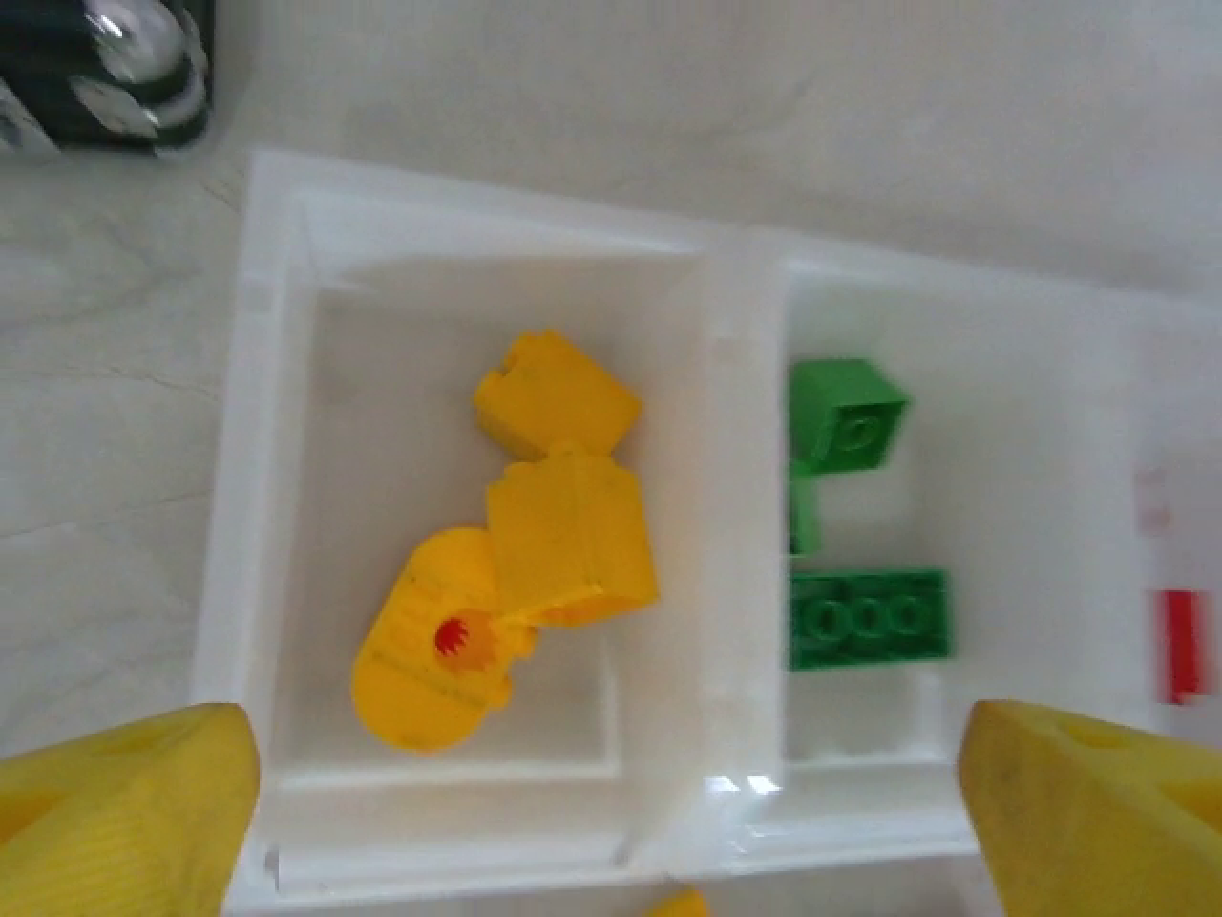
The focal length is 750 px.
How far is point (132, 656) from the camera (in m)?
0.215
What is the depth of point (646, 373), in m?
0.228
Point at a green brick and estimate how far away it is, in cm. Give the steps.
Position in the image: (846, 409)
Edge pixels: (848, 360), (848, 470)
Size in the image = 470 - 360 = 110 px
Physical size ≈ 4.0 cm
Depth = focal length · physical size / size in the image = 750 · 4.0 / 110 = 27.3 cm
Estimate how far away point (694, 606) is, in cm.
18.8
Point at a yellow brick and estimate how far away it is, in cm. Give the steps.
Position in the image: (548, 396)
Edge pixels: (502, 367), (608, 452)
Size in the image = √((608 - 502)² + (452 - 367)²) = 136 px
Physical size ≈ 4.0 cm
Depth = focal length · physical size / size in the image = 750 · 4.0 / 136 = 22.1 cm
